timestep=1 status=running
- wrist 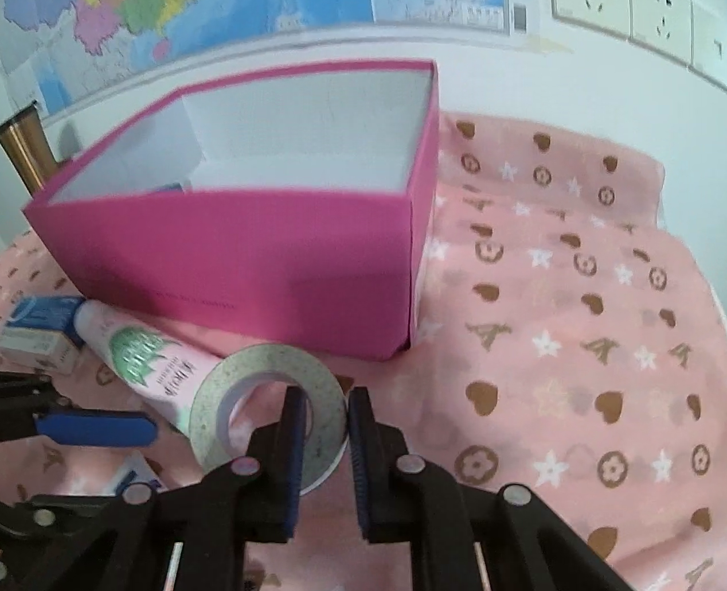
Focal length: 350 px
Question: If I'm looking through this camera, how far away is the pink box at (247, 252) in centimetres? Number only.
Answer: 15.1

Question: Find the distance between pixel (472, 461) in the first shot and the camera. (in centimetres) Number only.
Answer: 14.8

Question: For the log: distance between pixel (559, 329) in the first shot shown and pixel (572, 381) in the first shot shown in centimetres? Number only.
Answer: 3.7

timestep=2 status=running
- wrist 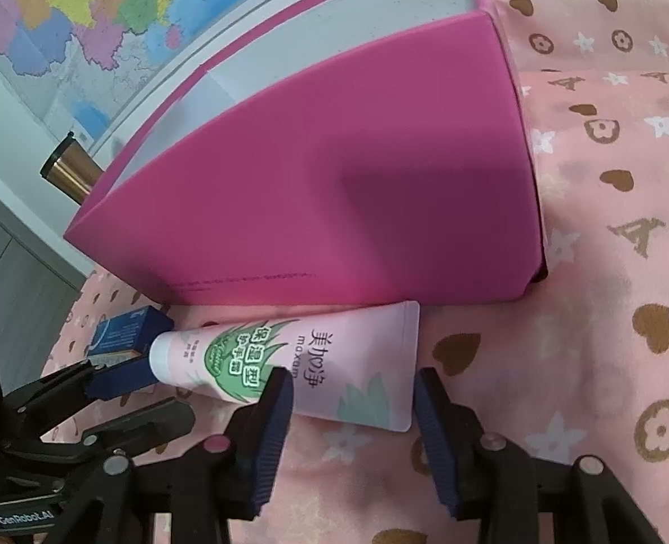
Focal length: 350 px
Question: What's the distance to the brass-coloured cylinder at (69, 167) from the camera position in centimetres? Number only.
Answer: 41.4

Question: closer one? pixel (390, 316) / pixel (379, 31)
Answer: pixel (390, 316)

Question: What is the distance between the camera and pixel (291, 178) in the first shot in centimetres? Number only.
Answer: 33.5

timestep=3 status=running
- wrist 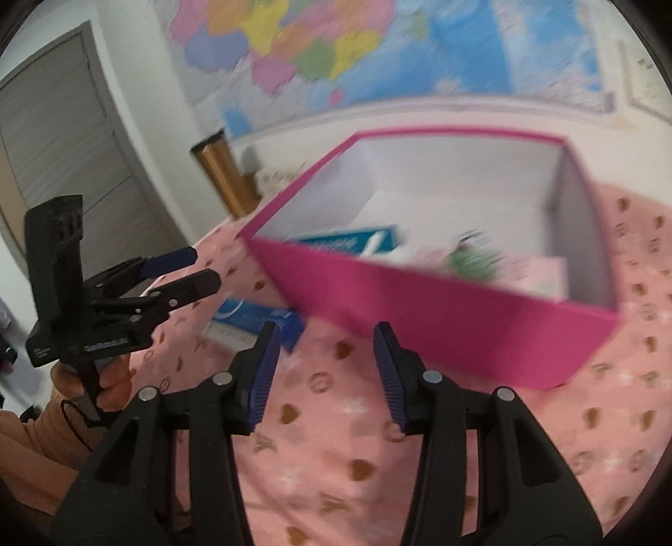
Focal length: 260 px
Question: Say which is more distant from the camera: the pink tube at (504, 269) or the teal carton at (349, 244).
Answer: teal carton

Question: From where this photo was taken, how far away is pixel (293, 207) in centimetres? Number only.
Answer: 28.2

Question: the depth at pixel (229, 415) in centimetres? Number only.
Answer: 6.3

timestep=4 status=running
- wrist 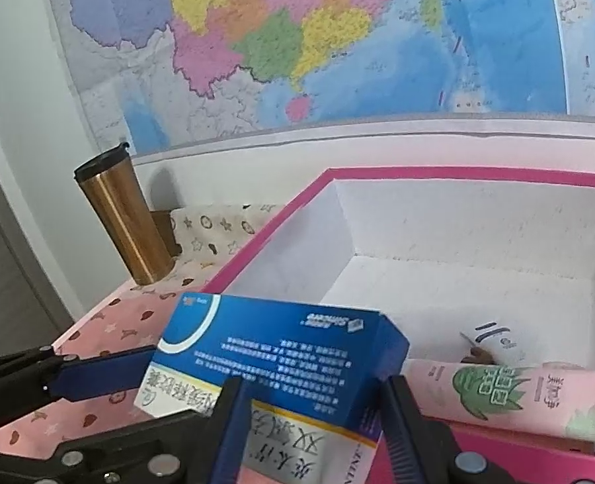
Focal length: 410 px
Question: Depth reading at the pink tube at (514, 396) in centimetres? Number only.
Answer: 18.4

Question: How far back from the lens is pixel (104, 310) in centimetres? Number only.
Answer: 52.0

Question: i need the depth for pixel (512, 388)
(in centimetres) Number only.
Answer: 18.8

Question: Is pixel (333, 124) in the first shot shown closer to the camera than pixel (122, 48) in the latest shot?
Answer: Yep.

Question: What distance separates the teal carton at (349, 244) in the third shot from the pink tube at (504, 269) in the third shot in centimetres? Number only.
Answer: 14.1

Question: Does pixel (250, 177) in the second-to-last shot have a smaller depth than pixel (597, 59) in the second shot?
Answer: Nope.

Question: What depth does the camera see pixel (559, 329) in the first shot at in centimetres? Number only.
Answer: 19.6

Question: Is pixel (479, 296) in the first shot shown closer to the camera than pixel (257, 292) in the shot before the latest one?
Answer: Yep.

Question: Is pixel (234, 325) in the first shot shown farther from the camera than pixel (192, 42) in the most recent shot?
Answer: Nope.

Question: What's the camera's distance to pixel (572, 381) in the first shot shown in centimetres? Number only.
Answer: 17.1

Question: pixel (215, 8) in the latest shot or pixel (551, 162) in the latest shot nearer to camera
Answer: pixel (551, 162) in the latest shot

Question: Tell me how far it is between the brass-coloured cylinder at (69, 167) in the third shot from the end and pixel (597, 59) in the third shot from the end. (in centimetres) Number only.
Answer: 67.3

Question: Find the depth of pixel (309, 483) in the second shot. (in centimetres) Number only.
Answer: 11.9

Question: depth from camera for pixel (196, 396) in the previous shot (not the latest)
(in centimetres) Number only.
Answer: 6.5

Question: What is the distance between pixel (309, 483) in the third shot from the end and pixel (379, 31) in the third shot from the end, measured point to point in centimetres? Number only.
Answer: 32.5

